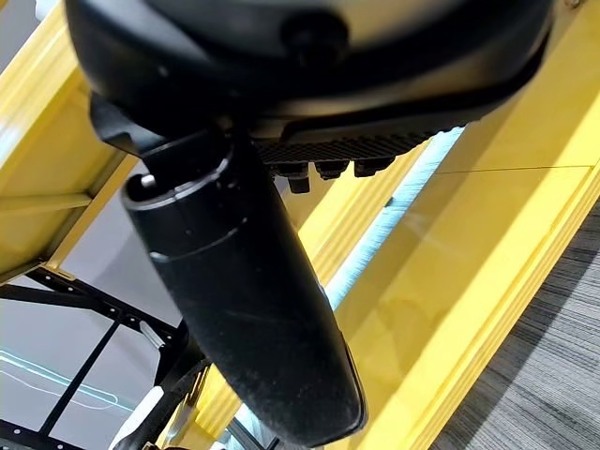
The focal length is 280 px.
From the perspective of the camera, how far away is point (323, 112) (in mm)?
55

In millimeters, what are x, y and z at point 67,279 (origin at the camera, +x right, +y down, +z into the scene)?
(-568, 116, 701)

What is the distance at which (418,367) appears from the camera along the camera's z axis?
0.552 meters

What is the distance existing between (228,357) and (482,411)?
2.503 feet

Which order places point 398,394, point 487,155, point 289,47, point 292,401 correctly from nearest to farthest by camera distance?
point 289,47 < point 292,401 < point 398,394 < point 487,155

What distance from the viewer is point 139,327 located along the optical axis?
78.4cm

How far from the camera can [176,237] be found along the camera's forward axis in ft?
0.184

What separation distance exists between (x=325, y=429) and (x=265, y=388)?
24mm

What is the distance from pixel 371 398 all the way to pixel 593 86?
2.745ft

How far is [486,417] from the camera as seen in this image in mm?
589

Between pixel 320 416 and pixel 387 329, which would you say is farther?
pixel 387 329

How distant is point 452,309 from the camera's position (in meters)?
0.567

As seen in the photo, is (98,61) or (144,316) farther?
(144,316)

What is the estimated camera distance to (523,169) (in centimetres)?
63.5

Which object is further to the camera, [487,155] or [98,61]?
[487,155]

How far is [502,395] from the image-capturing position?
588 millimetres

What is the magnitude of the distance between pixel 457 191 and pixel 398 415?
0.554m

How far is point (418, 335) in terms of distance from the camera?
1.942ft

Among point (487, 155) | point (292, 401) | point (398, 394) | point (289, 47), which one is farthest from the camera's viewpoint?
point (487, 155)

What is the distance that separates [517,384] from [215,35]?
0.792m

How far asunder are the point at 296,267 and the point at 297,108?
3.4 cm

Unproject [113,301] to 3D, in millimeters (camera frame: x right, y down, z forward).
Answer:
(-479, 179, 742)

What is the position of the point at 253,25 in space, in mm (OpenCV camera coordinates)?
(-6, -31, 42)
